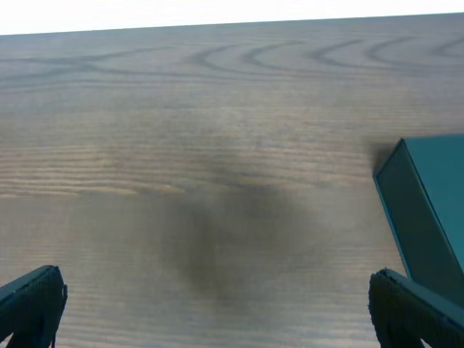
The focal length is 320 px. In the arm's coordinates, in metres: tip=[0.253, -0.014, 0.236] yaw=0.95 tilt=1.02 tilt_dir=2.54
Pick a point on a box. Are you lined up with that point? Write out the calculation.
Box: pixel (450, 177)
Where the gripper would land if lowered straight down: (225, 345)
Error right in the picture ≈ 0.215 m
Error up in the picture ≈ 0.136 m
Picture right, in the arm's axes = (cos(yaw), sin(yaw)) = (cos(0.95), sin(0.95)) = (0.582, 0.813)
Picture up, in the arm's axes = (-sin(yaw), cos(yaw)) = (-0.813, 0.582)
Move = error right * picture right + error up * picture up = 0.215 * (0.582, 0.813) + 0.136 * (-0.813, 0.582) = (0.015, 0.254) m
Goal = tip + move = (0.253, -0.014) + (0.015, 0.254) = (0.268, 0.240) m
Length of the move = sqrt(0.015^2 + 0.254^2) = 0.254 m
Lined up (within 0.02 m)? 0.254 >= 0.02, so no
